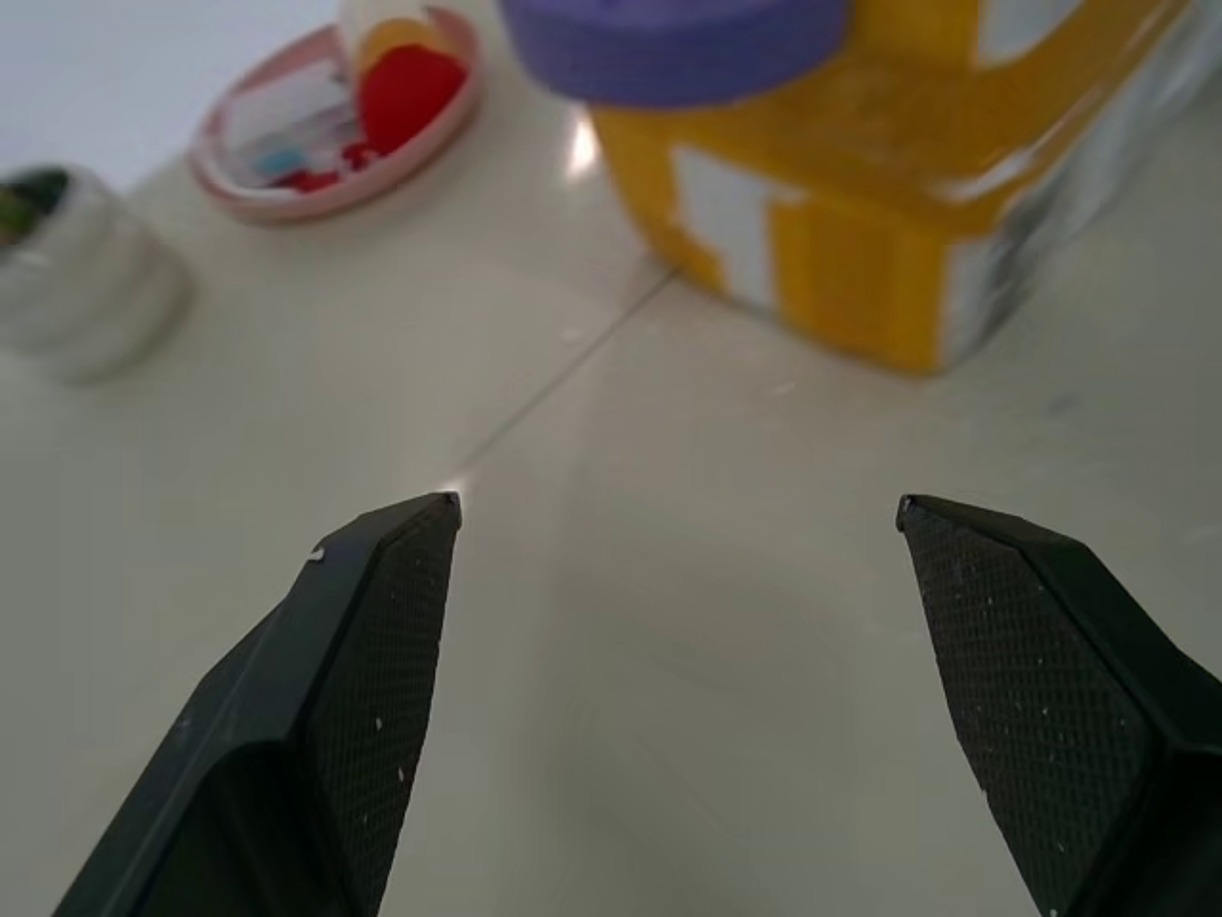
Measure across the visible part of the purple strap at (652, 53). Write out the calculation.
Actual span ≈ 7.6 cm
Endpoints: (520, 53), (831, 53)
Apparent span = 831 − 520 = 311 px
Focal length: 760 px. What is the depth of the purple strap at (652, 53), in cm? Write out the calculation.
Depth = focal length × actual span / apparent span = 760 × 7.6 / 311 = 18.6 cm
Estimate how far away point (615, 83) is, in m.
0.176
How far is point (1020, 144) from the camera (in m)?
0.193
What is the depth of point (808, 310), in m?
0.288
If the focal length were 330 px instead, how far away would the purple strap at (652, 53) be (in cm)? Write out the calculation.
Depth = focal length × actual span / apparent span = 330 × 7.6 / 311 = 8.1 cm
